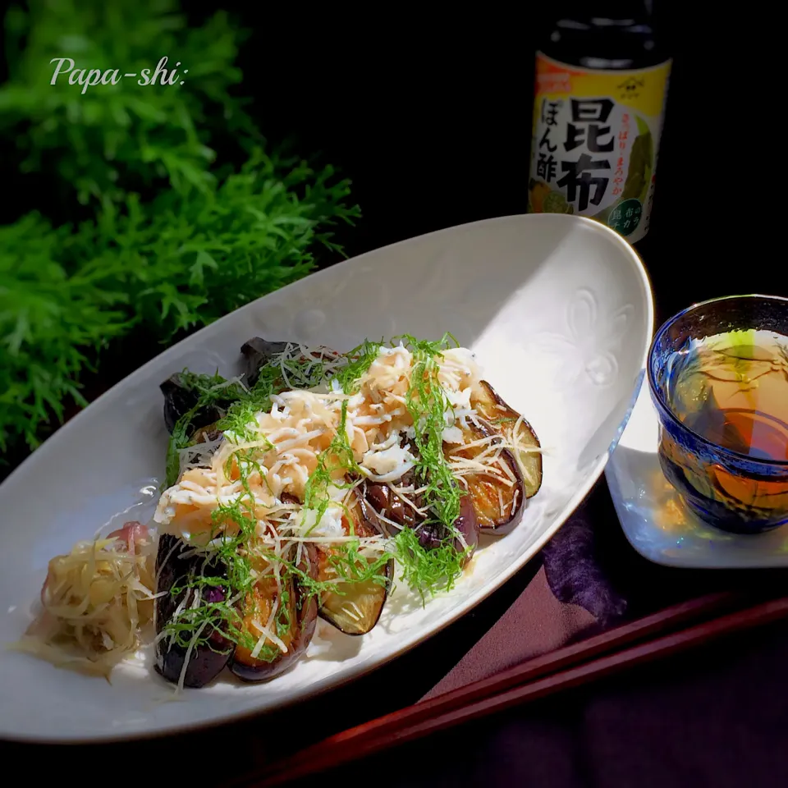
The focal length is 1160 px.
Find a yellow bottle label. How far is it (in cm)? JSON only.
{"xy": [597, 143], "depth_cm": 56.9}
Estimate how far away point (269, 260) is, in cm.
60.5
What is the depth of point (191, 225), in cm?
57.7
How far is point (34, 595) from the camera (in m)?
0.471
